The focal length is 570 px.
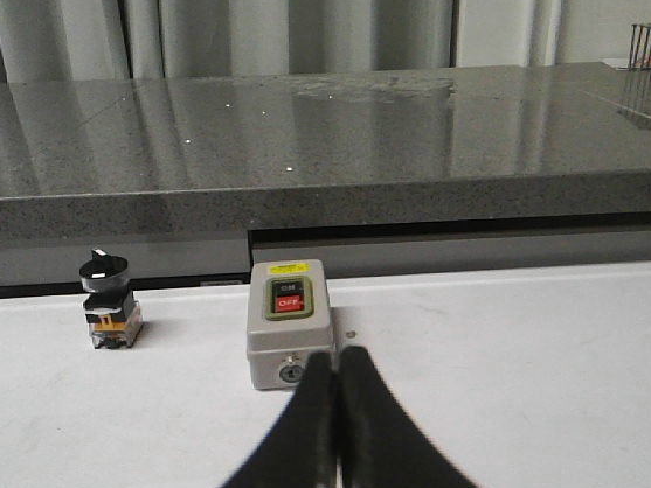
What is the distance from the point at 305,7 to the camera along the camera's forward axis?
1.09 m

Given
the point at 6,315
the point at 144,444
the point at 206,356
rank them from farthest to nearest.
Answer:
the point at 6,315 → the point at 206,356 → the point at 144,444

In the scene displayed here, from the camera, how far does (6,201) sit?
1.594 ft

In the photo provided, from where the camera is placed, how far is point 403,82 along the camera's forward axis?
966mm

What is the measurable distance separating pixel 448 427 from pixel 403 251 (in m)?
0.21

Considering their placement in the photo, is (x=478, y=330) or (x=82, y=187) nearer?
(x=478, y=330)

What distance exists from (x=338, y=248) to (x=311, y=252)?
0.085ft

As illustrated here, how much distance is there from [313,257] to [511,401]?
0.23 meters

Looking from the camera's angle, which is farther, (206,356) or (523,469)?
(206,356)

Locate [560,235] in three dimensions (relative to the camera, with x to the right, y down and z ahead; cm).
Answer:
(22.3, -0.8, 54.7)

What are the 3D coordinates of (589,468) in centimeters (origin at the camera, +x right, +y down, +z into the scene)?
(15.1, 12.9, 33.2)

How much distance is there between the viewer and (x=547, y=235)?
0.55 metres

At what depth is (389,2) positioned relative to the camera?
42.76 inches

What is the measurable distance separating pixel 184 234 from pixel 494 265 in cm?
29.5

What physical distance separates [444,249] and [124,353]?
0.30 m

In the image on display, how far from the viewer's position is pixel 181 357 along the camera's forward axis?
442 mm

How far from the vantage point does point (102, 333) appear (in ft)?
1.46

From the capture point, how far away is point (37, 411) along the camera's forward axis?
1.283 feet

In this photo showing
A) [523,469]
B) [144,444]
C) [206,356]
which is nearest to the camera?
[523,469]

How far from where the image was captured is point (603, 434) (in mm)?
355

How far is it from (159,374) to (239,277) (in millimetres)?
147

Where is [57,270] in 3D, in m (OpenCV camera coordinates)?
(-0.243, 0.024, 0.530)
